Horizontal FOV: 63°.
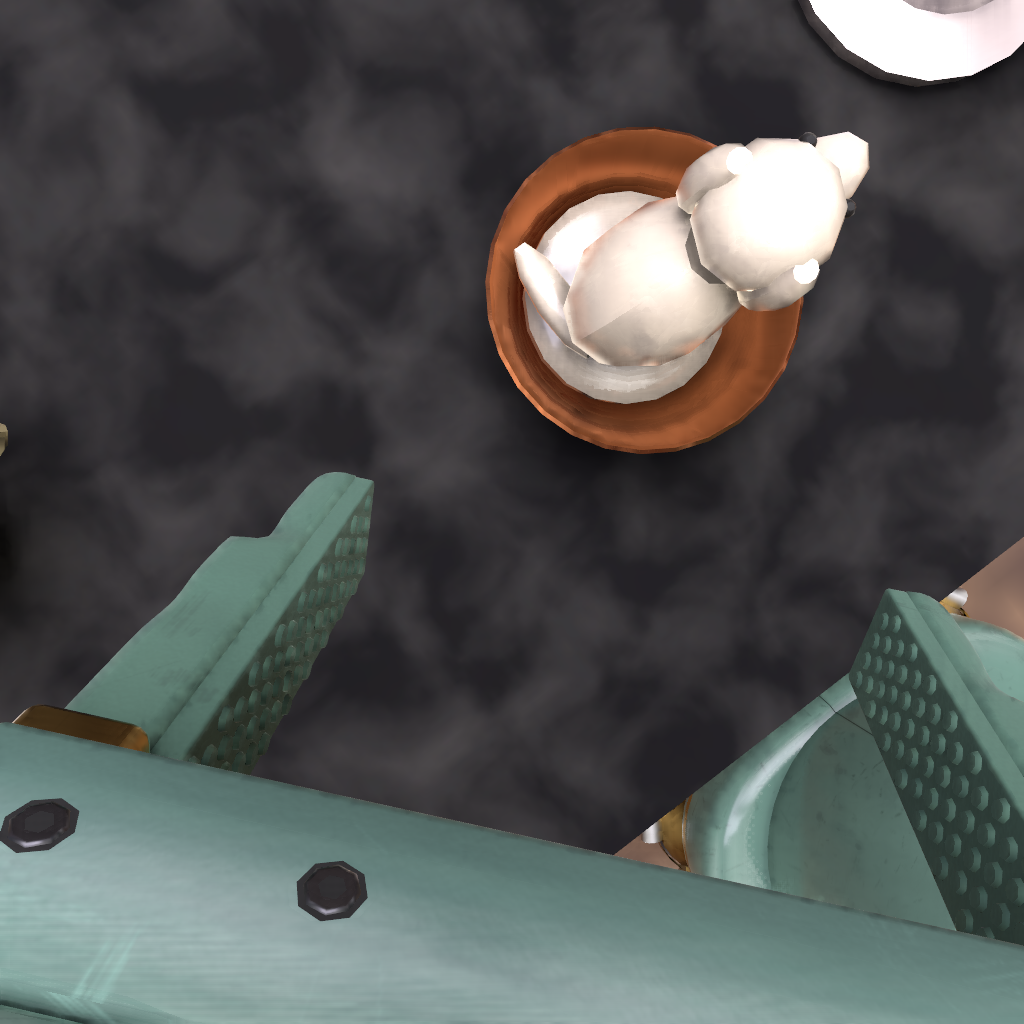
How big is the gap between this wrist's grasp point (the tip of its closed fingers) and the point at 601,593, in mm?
208

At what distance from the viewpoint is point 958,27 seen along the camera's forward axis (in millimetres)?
343

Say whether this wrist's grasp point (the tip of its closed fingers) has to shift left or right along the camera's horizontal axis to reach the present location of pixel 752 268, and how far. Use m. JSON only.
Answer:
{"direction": "right", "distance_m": 0.046}

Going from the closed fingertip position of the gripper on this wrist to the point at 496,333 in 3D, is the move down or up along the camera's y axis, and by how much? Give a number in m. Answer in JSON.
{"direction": "up", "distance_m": 0.078}

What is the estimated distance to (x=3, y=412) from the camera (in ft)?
1.084

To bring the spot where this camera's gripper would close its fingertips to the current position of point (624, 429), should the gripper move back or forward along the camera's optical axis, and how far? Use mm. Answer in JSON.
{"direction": "forward", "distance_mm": 180}

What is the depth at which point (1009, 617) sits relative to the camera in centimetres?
117.9

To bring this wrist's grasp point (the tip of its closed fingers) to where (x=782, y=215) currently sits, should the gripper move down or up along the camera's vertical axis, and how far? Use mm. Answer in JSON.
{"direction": "up", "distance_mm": 89}

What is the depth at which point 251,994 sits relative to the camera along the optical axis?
1.94 inches

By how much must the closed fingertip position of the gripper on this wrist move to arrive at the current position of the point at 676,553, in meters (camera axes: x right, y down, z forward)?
(0.052, 0.006, 0.208)

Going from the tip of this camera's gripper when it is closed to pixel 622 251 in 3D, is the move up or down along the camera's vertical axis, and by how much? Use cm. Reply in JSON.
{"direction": "up", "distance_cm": 9.3}

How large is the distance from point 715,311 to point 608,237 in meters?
0.043

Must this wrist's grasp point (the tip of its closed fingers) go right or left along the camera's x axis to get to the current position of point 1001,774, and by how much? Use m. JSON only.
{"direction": "right", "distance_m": 0.042}

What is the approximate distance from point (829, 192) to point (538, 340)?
0.133 meters

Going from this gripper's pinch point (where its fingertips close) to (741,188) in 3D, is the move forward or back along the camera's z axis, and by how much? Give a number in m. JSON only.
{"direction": "forward", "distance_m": 0.065}

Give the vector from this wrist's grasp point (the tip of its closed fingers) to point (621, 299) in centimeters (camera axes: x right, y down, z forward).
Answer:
(1.5, -7.9, 10.8)

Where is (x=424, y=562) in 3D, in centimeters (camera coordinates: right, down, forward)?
(-3.7, 2.1, 34.9)

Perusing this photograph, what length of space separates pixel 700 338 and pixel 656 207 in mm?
43

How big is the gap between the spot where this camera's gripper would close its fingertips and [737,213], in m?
0.119

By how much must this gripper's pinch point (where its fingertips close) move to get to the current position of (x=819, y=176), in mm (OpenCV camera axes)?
(61, -99, 64)
